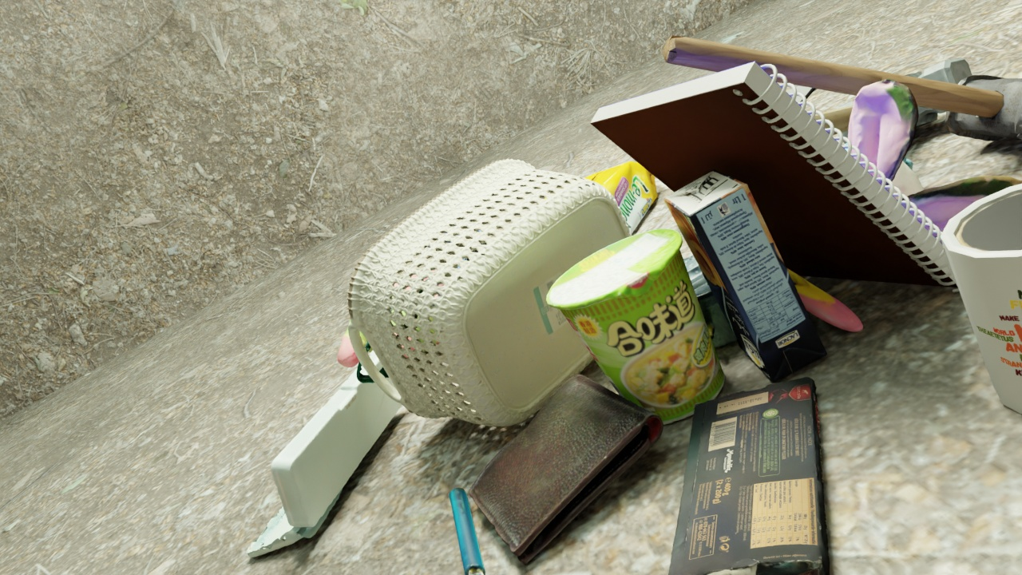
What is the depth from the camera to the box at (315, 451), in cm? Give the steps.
Edges: (373, 382), (253, 557)
Actual size across the view ≈ 19.4 cm
Size in pixels = √((373 − 253)² + (557 − 382)²) = 212 px
Focal length ≈ 730 px
Distance from the camera = focal length × actual size ÷ size in pixels = 730 × 19.4 ÷ 212 = 66.8 cm
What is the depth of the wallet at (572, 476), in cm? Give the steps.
Edges: (497, 532), (629, 400)
Actual size across the view ≈ 12.3 cm
Size in pixels = √((629 − 497)² + (532 − 400)²) = 187 px
Distance from the camera = focal length × actual size ÷ size in pixels = 730 × 12.3 ÷ 187 = 48.0 cm
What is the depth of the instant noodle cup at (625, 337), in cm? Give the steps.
Edges: (607, 245), (668, 423)
Actual size across the view ≈ 12.9 cm
Size in pixels = √((668 − 607)² + (423 − 245)²) = 188 px
Distance from the camera = focal length × actual size ÷ size in pixels = 730 × 12.9 ÷ 188 = 50.1 cm
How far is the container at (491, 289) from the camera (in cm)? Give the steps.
Edges: (379, 239), (624, 237)
Actual size across the view ≈ 21.1 cm
Size in pixels = √((624 − 379)² + (239 − 237)²) = 245 px
Distance from the camera = focal length × actual size ÷ size in pixels = 730 × 21.1 ÷ 245 = 62.9 cm
